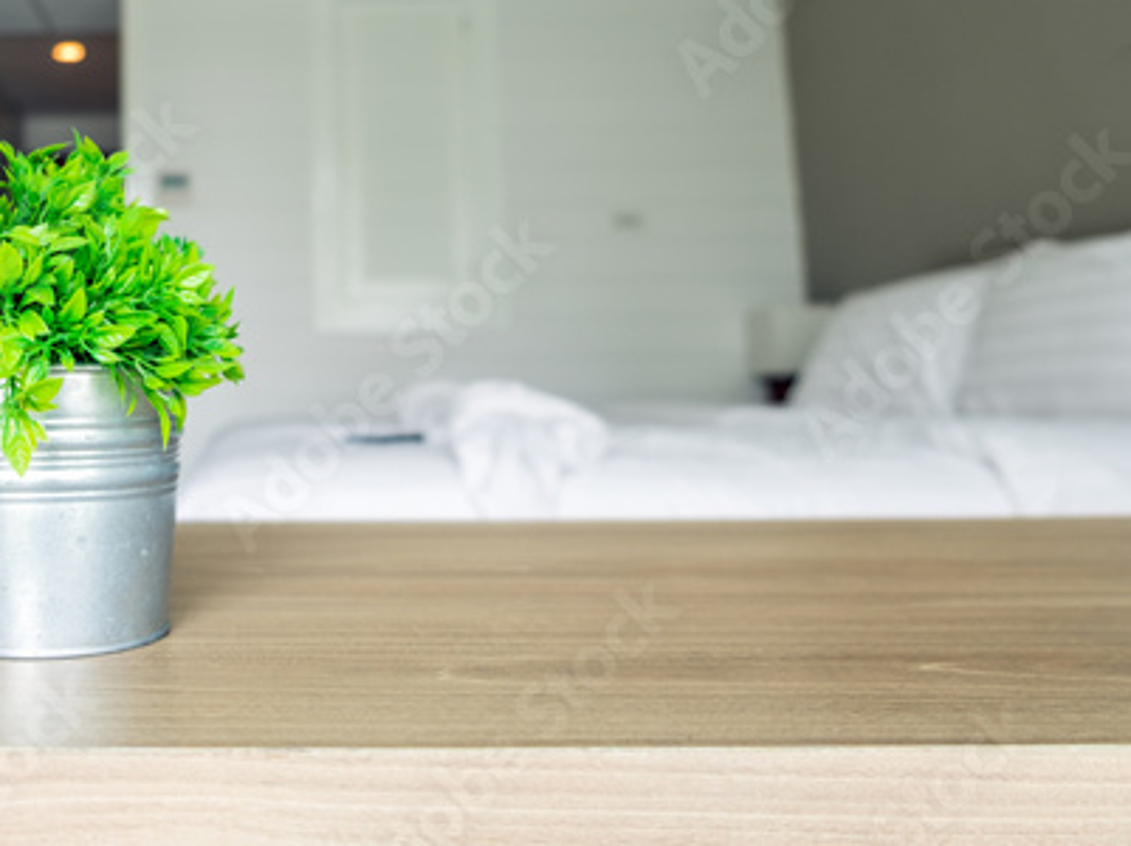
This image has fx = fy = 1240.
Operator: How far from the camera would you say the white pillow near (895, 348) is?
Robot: about 2.62 meters
